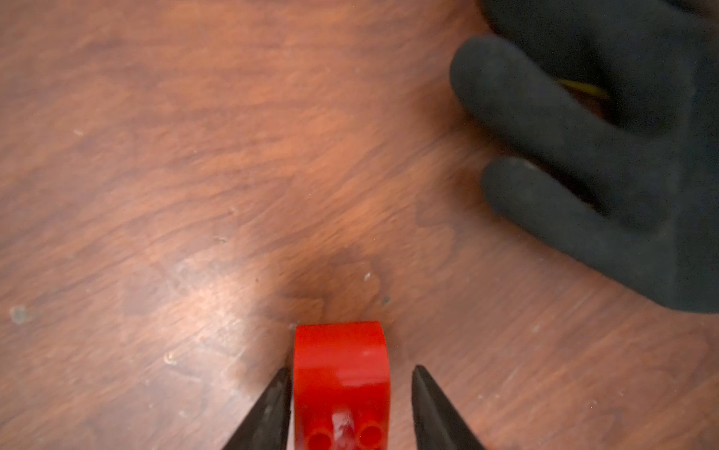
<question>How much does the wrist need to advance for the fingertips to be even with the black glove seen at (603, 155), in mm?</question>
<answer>Estimated 17 mm.</answer>
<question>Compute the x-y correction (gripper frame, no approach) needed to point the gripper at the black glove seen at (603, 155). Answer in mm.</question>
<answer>Move 77 mm to the right and 73 mm up.</answer>
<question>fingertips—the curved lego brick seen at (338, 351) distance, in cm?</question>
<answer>Around 2 cm, I'd say.</answer>
